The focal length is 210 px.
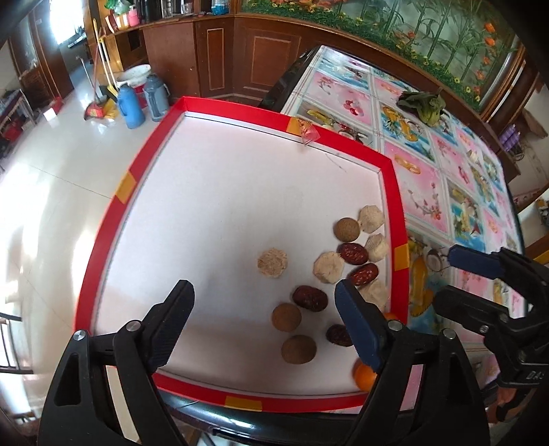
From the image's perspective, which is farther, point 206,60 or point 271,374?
point 206,60

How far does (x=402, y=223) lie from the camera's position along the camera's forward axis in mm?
182

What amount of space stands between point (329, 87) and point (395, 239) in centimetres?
30.2

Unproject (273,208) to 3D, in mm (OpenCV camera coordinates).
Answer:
(8, -15, 187)

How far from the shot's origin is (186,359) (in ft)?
0.417

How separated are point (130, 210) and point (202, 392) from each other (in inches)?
6.27

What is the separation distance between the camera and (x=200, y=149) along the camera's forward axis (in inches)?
7.87

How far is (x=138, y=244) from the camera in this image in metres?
0.153

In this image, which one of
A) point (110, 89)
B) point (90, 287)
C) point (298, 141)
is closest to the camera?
point (90, 287)

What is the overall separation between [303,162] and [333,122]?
0.115 meters

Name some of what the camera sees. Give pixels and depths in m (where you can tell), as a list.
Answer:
- date [308,297]: 0.146 m
- clear plastic scrap [308,136]

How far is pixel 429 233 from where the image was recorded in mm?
215

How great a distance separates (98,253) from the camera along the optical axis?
0.127 m

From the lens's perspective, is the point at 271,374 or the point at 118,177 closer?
the point at 271,374

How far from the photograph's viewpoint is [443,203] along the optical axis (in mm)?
242

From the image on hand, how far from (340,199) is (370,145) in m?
0.132

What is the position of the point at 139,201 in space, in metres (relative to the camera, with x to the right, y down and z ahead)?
(-0.113, -0.022, 0.167)

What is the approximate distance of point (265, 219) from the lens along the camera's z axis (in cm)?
18.1
